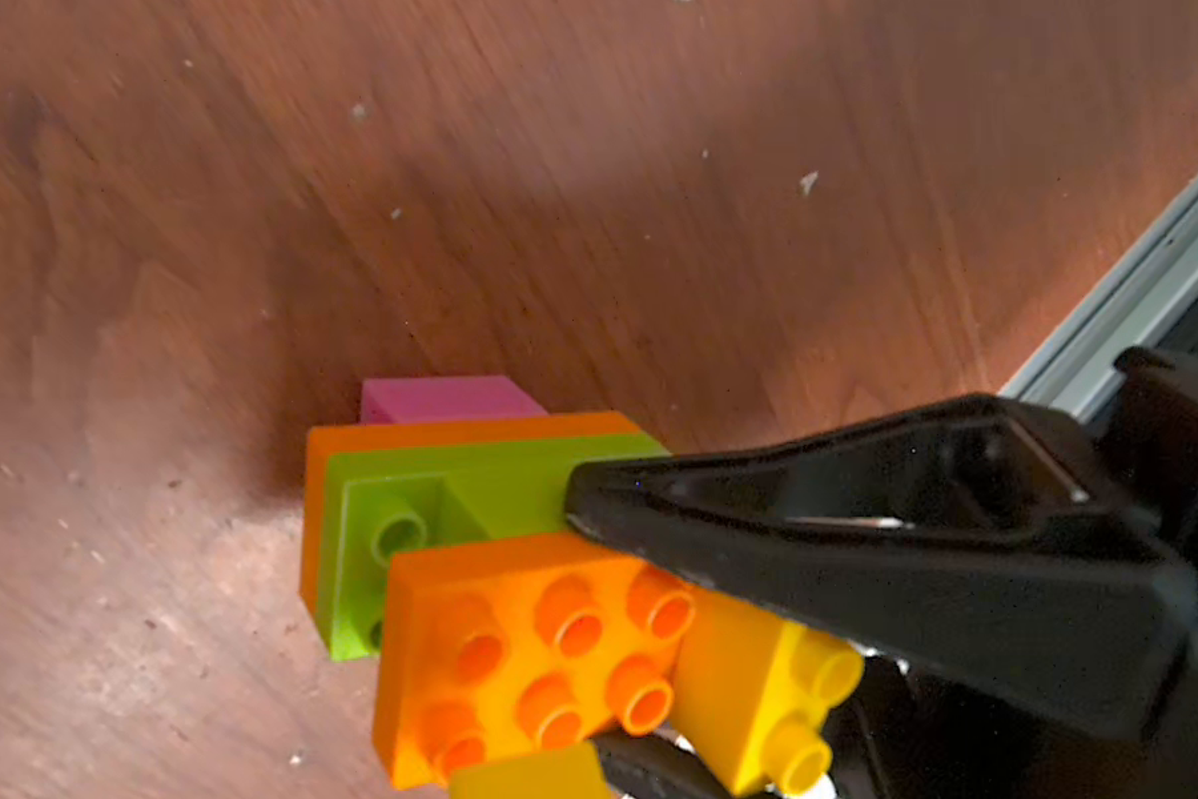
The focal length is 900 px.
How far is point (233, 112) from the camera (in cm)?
15.3
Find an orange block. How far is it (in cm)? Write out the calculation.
Position in the image: (535, 627)
Opposite edges: (380, 673), (682, 634)
Apparent span = √((682 − 380)² + (673 − 634)²) = 305 px
Real span ≈ 5.0 cm
Distance = focal length × real span / apparent span = 900 × 5.0 / 305 = 14.8 cm
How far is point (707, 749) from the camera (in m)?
0.151
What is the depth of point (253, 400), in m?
0.169
